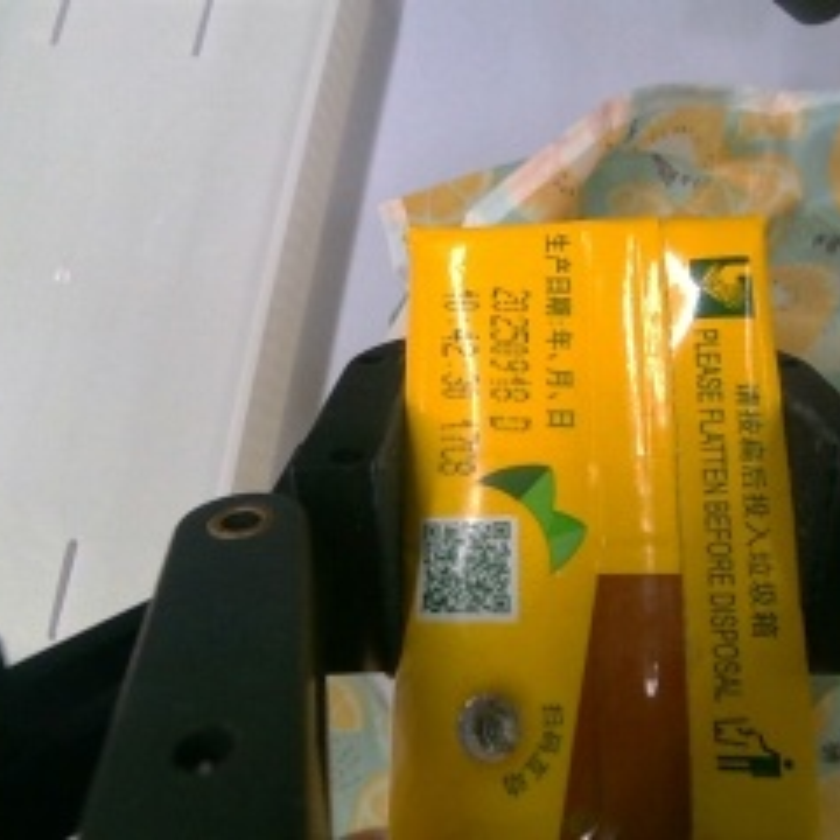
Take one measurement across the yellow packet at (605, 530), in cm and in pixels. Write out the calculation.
True span ≈ 4.4 cm
Edges: (411, 530), (792, 530)
Span in pixels = 792 − 411 = 381 px
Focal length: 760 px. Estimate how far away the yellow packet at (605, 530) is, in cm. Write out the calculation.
Distance from the camera = focal length × true span ÷ span in pixels = 760 × 4.4 ÷ 381 = 8.8 cm
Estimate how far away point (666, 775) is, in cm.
8.0
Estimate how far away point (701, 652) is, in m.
0.083
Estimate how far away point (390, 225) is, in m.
0.207
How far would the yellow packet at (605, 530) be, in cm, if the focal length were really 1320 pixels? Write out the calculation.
Distance from the camera = focal length × true span ÷ span in pixels = 1320 × 4.4 ÷ 381 = 15.2 cm
